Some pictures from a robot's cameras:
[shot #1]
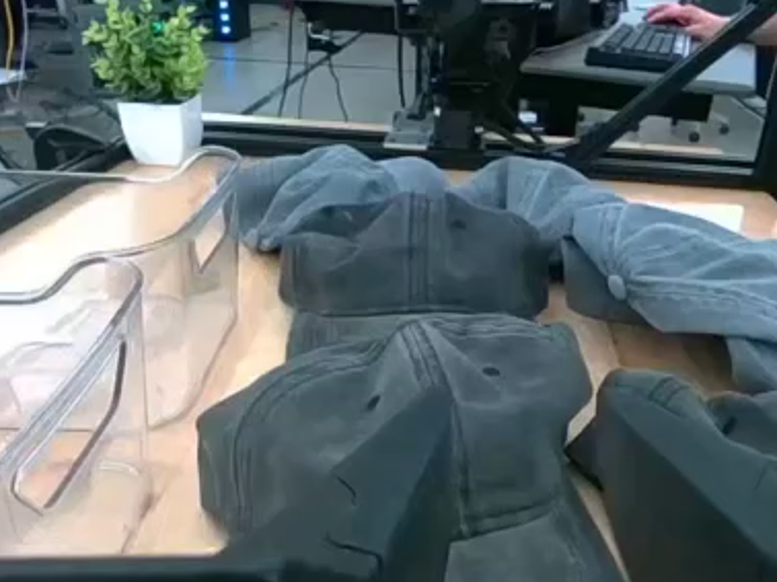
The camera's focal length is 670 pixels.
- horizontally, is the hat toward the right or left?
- right
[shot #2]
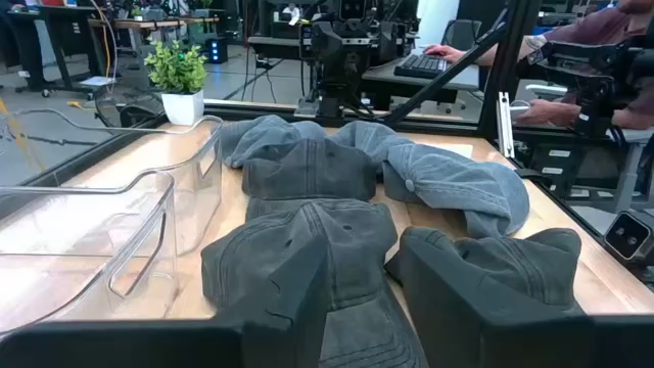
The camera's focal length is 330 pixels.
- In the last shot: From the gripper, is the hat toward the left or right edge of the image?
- right
